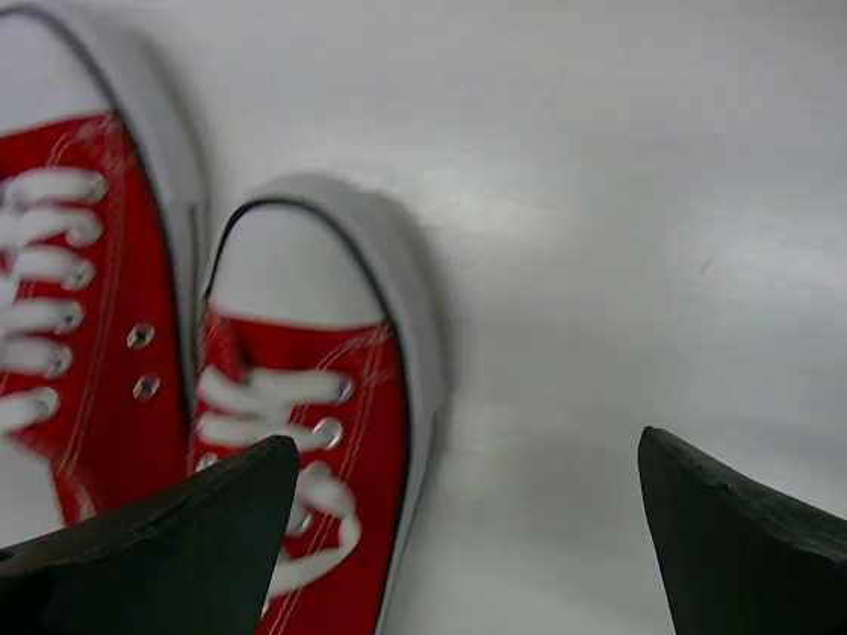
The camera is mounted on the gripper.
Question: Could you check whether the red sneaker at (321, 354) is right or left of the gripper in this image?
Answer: Left

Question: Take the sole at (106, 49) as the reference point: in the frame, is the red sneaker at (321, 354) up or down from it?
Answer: Down

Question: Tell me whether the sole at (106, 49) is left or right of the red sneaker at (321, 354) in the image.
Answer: Left

